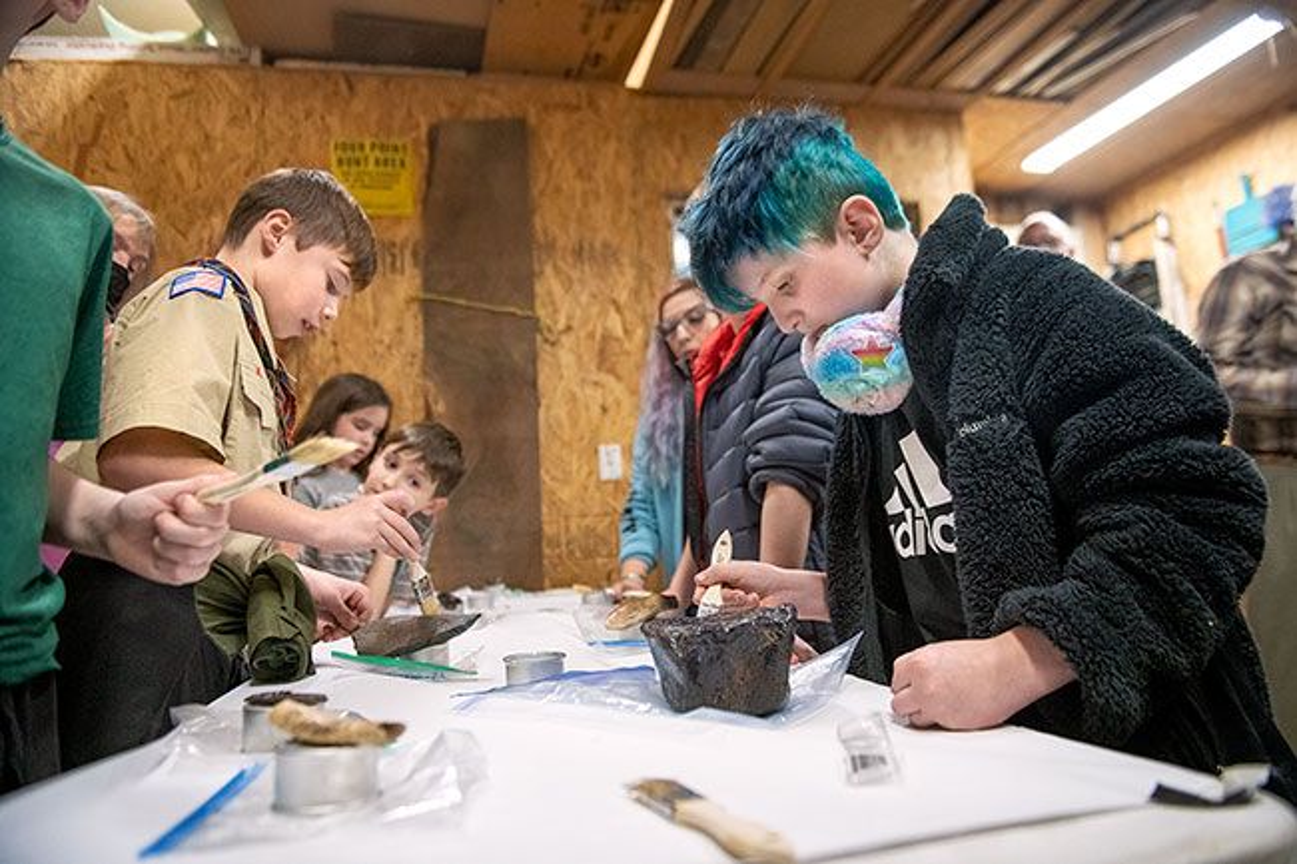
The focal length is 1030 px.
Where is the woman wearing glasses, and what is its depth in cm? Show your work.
Position in the image: (661, 439)
Edges: (641, 587), (685, 280)
Size in pixels = √((685 - 641)² + (587 - 280)²) = 310 px
Actual size ≈ 76.4 cm
Depth = focal length × actual size / size in pixels = 1030 × 76.4 / 310 = 253.8 cm
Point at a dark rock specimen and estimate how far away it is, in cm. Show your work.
Position in the image: (725, 659)
Edges: (653, 661), (791, 655)
Size in pixels = √((791 - 653)² + (661 - 655)²) = 138 px
Actual size ≈ 12.5 cm
Depth = focal length × actual size / size in pixels = 1030 × 12.5 / 138 = 93.3 cm
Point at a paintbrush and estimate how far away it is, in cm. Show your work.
Position in the image: (280, 469)
Edges: (198, 499), (354, 441)
Size in pixels = √((354 - 198)² + (499 - 441)²) = 166 px
Actual size ≈ 12.1 cm
Depth = focal length × actual size / size in pixels = 1030 × 12.1 / 166 = 75.1 cm
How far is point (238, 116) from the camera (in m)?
3.238
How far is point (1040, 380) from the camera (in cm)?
95.9
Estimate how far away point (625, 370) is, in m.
3.446
